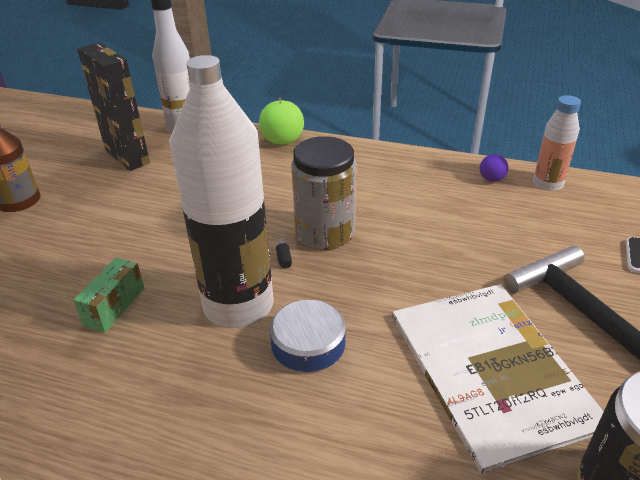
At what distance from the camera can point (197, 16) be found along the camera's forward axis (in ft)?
9.432

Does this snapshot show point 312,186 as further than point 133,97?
No

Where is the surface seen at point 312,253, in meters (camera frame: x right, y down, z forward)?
(-0.010, 0.018, 0.827)

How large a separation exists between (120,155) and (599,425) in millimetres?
795

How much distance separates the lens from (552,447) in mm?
593

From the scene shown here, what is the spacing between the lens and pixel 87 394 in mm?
654

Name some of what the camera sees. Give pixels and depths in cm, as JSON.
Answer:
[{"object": "box", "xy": [109, 294], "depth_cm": 71.2}, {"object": "jar", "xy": [324, 192], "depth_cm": 76.5}]

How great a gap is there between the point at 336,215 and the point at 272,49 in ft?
8.598

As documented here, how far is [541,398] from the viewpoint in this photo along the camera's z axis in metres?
0.627

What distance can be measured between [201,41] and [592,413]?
2.738 metres

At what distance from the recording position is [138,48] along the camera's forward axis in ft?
10.685

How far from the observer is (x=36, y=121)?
113.6cm

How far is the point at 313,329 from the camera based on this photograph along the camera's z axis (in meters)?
0.673

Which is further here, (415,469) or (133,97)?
(133,97)

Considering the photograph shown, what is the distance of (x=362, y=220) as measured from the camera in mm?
882

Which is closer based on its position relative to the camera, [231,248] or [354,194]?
[231,248]

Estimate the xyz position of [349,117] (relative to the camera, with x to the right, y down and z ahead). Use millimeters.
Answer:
(126, -525, 2614)

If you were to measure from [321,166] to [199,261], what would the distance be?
0.628ft
